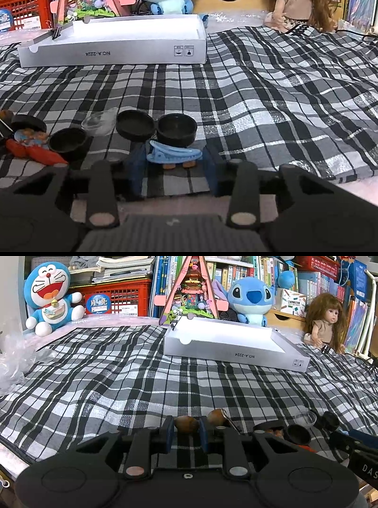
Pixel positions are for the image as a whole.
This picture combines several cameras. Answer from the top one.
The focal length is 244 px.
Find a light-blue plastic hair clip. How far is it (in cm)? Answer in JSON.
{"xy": [173, 153], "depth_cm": 15.3}
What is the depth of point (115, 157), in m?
0.170
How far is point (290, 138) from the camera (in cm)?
17.6
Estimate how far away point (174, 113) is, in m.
0.226
